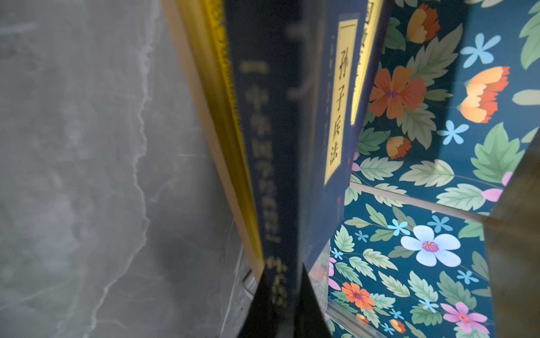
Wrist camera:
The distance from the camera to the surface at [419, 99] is 10.7 in.
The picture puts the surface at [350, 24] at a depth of 3.6 in.
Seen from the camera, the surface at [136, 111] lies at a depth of 3.8 in.
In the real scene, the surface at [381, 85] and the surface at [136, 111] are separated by 12.3 in, point to point.
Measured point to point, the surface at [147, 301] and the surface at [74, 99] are 4.6 in apart.
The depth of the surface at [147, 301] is 4.8 in.
